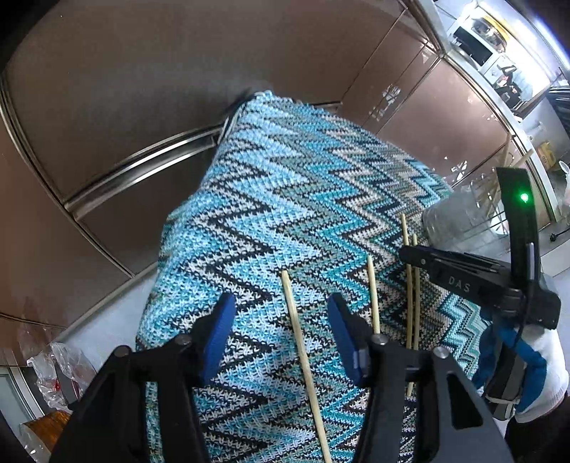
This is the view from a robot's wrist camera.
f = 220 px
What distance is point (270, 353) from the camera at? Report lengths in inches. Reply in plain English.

From the lens, point (270, 353) is about 5.6 inches away.

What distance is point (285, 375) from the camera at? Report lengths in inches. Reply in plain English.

From the lens, point (285, 375) is about 5.5 inches away.

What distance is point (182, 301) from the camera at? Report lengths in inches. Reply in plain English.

From the lens, point (182, 301) is about 5.4 inches away.

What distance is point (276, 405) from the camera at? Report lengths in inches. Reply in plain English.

From the lens, point (276, 405) is about 5.0 inches away.

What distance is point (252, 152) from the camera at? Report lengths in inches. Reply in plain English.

From the lens, point (252, 152) is about 8.3 inches away.

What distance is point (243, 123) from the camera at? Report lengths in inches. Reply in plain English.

From the lens, point (243, 123) is about 9.1 inches away.

